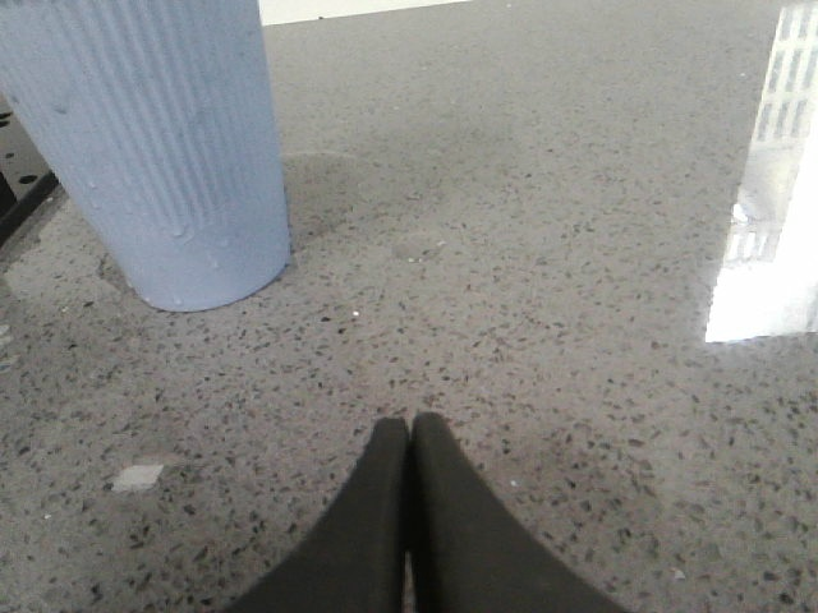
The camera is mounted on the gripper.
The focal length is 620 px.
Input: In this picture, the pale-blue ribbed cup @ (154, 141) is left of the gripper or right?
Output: left
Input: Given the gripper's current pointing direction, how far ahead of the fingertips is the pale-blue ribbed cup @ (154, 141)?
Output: about 7.2 cm
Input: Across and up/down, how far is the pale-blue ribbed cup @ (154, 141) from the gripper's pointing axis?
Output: 6.8 cm to the left / 5.0 cm up
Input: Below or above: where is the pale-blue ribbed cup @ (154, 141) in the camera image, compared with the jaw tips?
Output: above
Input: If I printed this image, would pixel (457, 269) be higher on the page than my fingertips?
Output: yes
